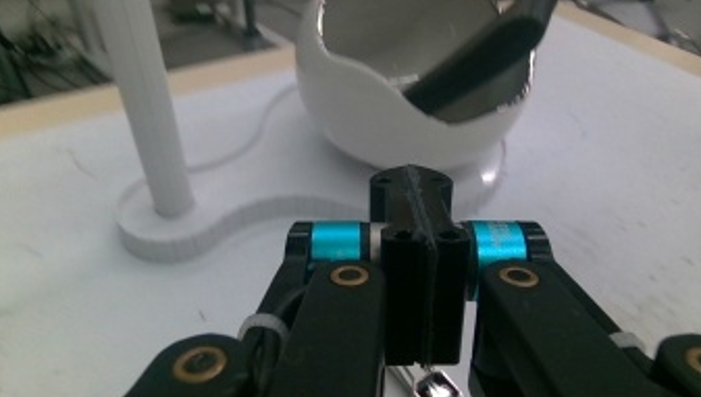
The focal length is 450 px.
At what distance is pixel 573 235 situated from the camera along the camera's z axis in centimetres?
26.4

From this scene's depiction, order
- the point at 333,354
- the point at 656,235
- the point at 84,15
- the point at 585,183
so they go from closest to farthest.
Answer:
the point at 333,354 < the point at 656,235 < the point at 585,183 < the point at 84,15

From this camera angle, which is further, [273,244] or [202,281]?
[273,244]

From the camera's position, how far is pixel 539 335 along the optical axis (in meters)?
0.06

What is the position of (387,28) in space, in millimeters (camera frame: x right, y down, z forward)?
(25, -114, 301)

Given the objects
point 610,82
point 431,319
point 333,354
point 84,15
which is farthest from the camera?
point 84,15

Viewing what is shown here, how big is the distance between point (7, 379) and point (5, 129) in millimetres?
209

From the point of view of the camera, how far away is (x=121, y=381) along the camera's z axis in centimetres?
18.6

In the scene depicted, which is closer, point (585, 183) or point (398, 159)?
point (398, 159)

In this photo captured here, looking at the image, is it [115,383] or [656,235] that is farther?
[656,235]

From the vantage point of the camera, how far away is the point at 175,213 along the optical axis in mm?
237

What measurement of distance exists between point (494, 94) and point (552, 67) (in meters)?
0.23

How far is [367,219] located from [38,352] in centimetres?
16.2

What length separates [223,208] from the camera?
0.798 ft

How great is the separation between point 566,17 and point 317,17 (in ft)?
1.54

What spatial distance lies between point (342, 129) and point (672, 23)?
9.111 feet

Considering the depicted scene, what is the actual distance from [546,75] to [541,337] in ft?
1.35

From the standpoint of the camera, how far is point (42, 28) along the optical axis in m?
1.68

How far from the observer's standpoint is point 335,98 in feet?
0.75

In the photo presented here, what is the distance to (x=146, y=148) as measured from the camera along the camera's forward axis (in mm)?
213

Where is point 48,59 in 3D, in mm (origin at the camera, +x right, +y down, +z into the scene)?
(-1023, -474, 1563)

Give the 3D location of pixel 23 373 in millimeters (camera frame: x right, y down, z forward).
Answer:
(-132, 71, 186)

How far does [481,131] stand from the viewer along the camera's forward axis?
0.751ft
